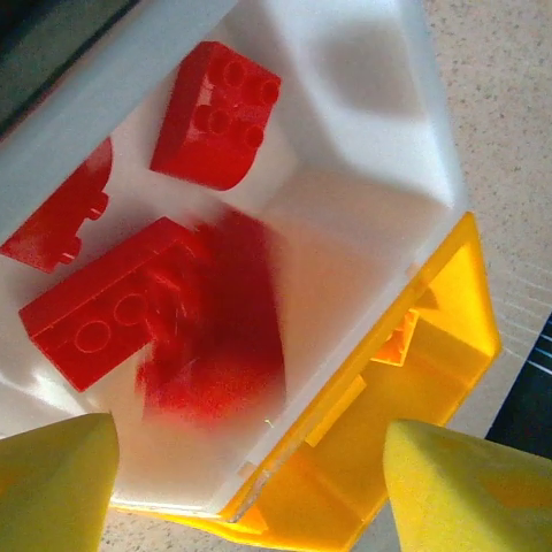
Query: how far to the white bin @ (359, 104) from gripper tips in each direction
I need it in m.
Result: right 0.036, up 0.056 and forward 0.092
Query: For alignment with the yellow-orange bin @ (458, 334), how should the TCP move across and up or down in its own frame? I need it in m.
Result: right 0.113 and down 0.066
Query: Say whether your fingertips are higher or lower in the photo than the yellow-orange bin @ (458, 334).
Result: lower
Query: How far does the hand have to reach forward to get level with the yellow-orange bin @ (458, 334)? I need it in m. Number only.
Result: 0.136
